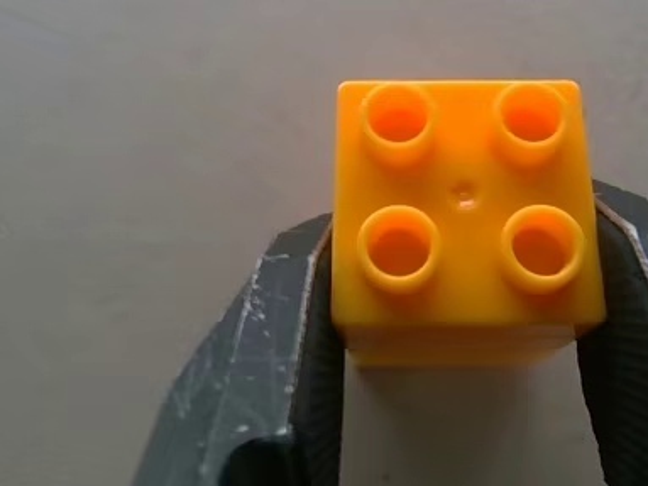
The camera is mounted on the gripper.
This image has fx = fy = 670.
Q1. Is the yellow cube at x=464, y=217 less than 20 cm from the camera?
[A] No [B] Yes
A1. [B]

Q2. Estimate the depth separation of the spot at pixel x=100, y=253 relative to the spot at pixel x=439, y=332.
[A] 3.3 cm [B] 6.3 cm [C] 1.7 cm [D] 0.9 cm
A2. [A]

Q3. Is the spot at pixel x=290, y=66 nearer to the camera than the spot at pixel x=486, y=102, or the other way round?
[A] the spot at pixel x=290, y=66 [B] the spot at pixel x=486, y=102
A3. [B]

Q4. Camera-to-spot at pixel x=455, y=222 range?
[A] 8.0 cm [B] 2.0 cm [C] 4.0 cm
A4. [A]

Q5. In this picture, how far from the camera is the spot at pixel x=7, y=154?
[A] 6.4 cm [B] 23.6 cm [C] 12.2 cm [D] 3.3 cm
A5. [C]

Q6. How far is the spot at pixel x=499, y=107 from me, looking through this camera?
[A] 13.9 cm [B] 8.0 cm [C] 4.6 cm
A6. [B]

